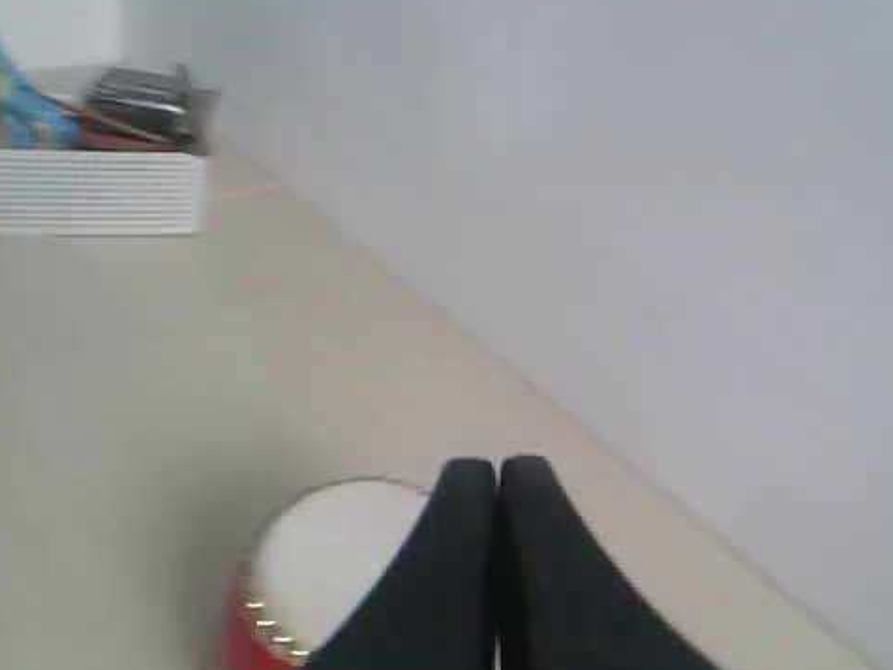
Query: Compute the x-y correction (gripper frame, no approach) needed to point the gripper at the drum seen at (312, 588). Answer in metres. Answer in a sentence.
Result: The alignment correction needed for the drum seen at (312, 588) in the gripper's frame is 0.084 m to the left and 0.230 m down.
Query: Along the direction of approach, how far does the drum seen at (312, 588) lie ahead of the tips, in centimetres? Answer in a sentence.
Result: Ignoring sideways offset, the drum seen at (312, 588) is ahead of the fingertips along the tool axis by 26.5 cm.
